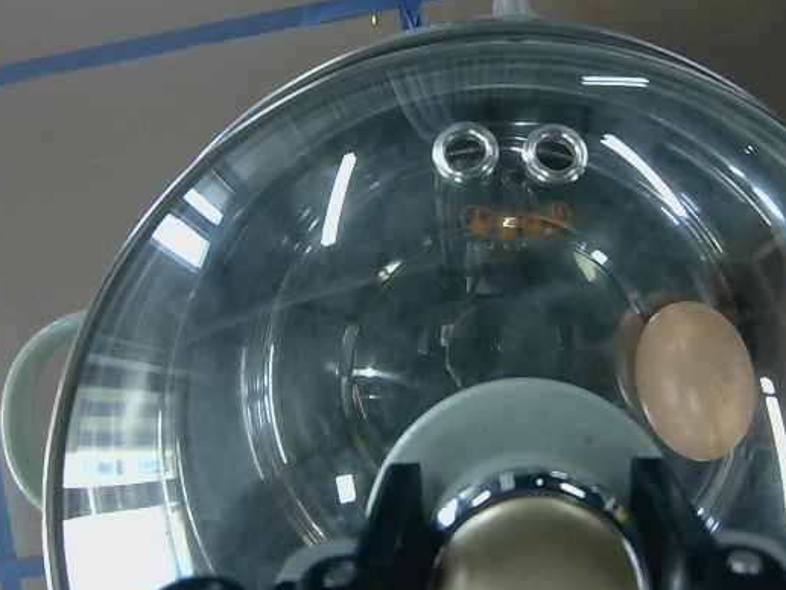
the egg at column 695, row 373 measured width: 4.2 centimeters.
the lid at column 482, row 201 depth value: 25.7 centimeters.
